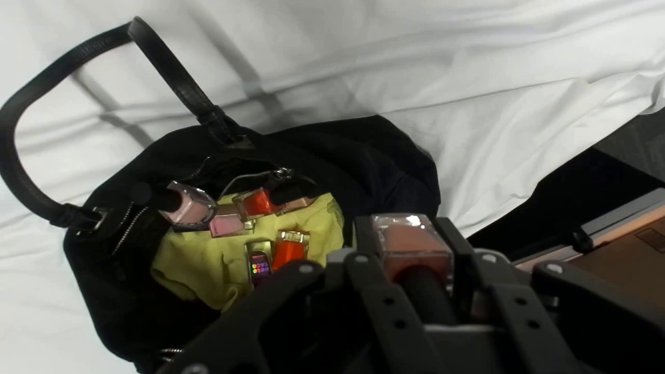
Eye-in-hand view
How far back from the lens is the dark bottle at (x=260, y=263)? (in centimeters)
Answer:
40.9cm
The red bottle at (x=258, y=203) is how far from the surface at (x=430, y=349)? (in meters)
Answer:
0.289m
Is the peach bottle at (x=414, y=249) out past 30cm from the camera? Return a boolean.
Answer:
false
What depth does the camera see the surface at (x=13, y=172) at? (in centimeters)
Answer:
24.2cm
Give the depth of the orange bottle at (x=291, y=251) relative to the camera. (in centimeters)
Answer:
40.2cm
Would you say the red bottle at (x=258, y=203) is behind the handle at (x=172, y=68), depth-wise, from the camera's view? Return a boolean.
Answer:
true
